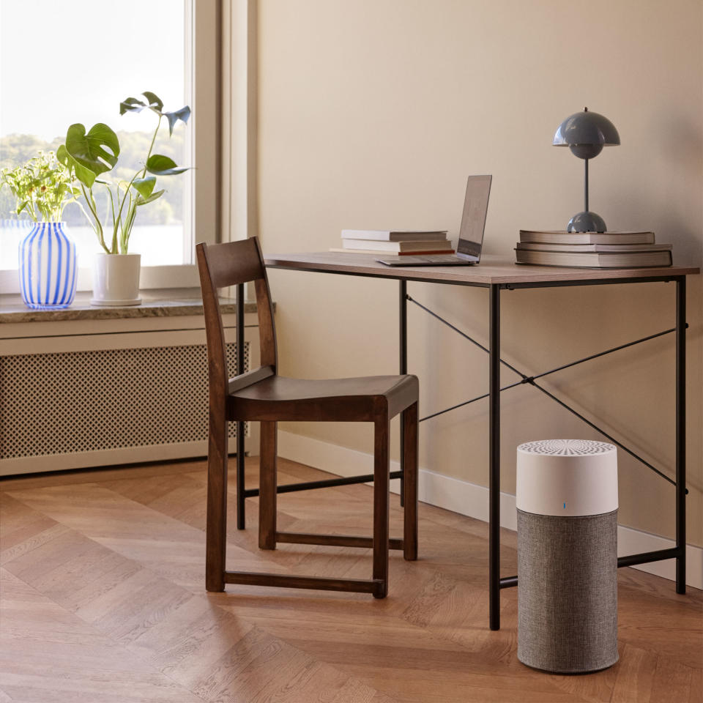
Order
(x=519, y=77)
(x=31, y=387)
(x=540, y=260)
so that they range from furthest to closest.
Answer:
(x=31, y=387) > (x=519, y=77) > (x=540, y=260)

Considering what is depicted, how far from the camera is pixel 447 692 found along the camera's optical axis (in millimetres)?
1790

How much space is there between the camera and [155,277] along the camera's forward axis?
3.74 meters

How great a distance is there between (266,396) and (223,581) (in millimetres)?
436

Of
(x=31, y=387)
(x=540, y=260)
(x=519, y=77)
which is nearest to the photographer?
(x=540, y=260)

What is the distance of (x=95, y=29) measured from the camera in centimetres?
358

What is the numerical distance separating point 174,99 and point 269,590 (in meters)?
2.12

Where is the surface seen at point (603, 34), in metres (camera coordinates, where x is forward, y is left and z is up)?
(2.46, -0.62, 0.78)

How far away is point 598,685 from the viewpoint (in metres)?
1.82

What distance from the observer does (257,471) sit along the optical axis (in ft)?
11.4

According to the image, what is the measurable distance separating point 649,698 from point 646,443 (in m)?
0.80

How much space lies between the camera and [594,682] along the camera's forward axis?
72.1 inches

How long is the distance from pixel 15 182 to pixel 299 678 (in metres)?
2.12

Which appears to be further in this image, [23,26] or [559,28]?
[23,26]

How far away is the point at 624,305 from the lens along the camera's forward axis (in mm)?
2449

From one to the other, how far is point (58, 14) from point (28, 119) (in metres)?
0.39

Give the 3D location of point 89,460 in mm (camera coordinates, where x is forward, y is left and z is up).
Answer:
(3426, 893, -373)

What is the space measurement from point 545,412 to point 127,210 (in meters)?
1.78

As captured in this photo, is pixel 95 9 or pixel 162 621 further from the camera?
pixel 95 9

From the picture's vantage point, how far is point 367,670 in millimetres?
1877

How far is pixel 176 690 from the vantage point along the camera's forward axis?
70.4 inches

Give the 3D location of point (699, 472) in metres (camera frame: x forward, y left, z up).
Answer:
(2.32, -0.81, -0.28)

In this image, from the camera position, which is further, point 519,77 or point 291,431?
point 291,431
